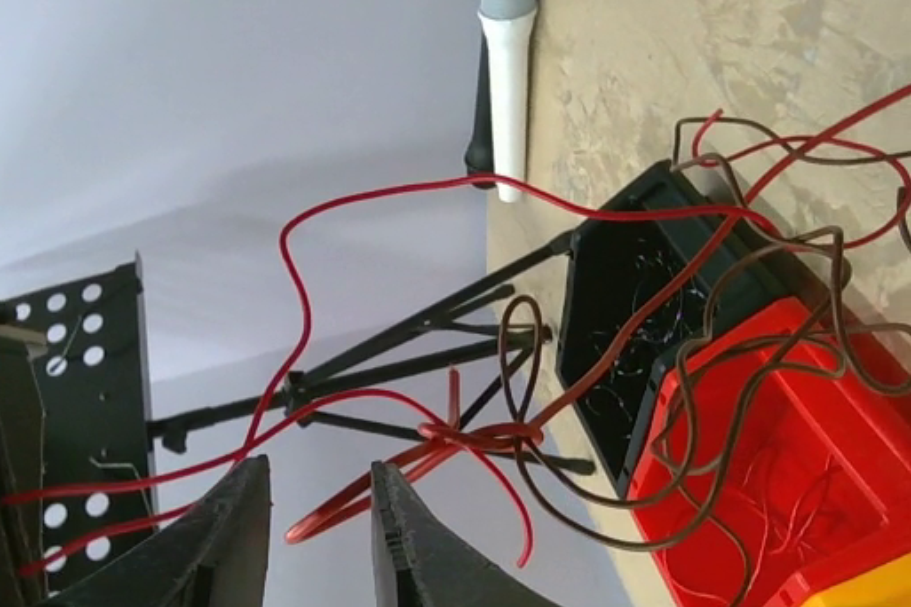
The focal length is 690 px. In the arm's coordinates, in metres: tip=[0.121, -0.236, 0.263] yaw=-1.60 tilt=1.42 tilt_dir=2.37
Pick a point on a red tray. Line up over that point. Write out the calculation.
Red tray: pixel (817, 494)
Where the gripper would land: (319, 481)
Offset right in the picture ~ 0.117 m
Offset up in the picture ~ -0.215 m
Picture right, in the arm's axes = (cos(yaw), sin(yaw)) = (cos(-1.60), sin(-1.60)) = (-0.029, -1.000)
Picture up, in the arm's axes = (-sin(yaw), cos(yaw)) = (1.000, -0.029)
Move = offset right * picture right + offset up * picture up = 0.117 * (-0.029, -1.000) + (-0.215) * (1.000, -0.029) = (-0.218, -0.111) m
New position = tip + move = (0.121, -0.236) + (-0.218, -0.111) = (-0.097, -0.347) m
Length of the move = sqrt((-0.218)**2 + (-0.111)**2) = 0.245 m
Lined up before moving (within 0.02 m)? 0.245 >= 0.02, so no
